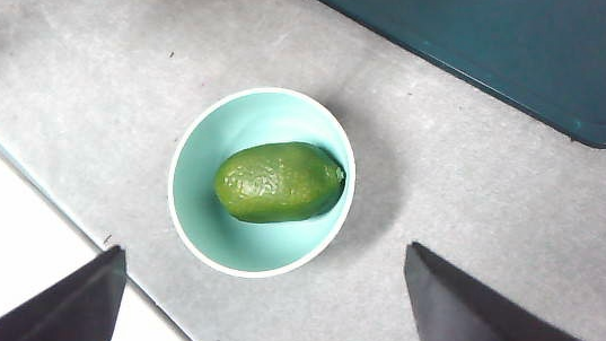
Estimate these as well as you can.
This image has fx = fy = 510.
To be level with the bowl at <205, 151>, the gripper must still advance 0.22 m.
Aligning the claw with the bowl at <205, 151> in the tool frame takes 0.04 m to the left and 0.06 m down.
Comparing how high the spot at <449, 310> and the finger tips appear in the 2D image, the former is lower.
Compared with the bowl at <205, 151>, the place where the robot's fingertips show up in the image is lower.
